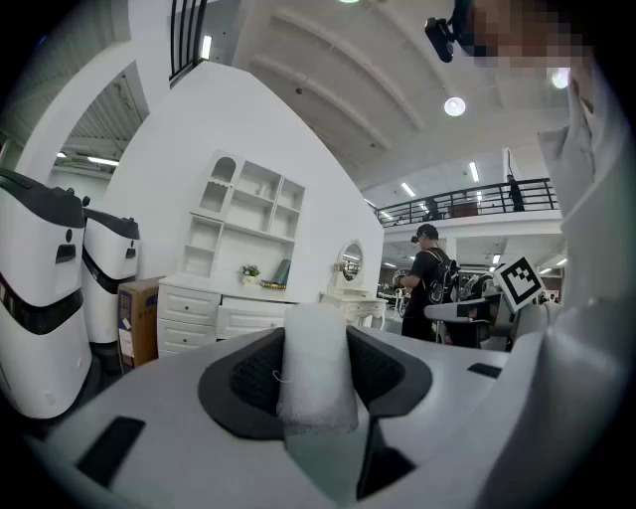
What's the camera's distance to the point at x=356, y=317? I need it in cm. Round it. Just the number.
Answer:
174
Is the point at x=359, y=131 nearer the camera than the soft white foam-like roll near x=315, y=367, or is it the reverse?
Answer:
soft white foam-like roll near x=315, y=367
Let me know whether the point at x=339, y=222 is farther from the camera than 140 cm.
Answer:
yep
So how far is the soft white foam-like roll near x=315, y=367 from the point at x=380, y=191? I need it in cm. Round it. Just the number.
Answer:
676
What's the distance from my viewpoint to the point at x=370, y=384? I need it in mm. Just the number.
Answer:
74
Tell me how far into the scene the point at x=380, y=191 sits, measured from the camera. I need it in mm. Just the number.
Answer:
5664
